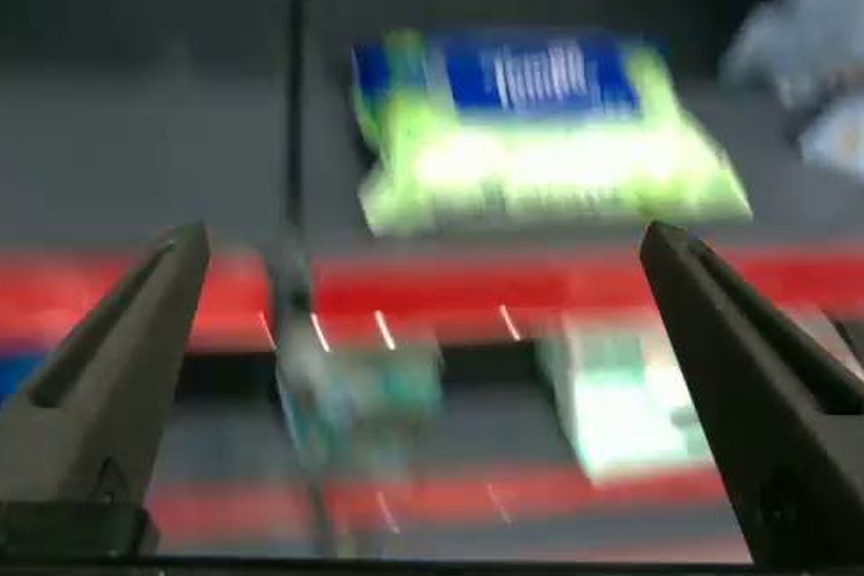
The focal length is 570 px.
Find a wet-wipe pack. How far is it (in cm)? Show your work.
Pixel: (529, 128)
Opposite edges: (362, 134), (689, 118)
Size in pixels = sqrt((689 - 362)**2 + (134 - 118)**2) = 327 px
Real size ~ 17.1 cm
Depth = focal length * real size / size in pixels = 570 * 17.1 / 327 = 29.8 cm
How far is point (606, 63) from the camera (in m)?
0.308
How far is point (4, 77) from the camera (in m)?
0.339
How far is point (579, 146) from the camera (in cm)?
27.9
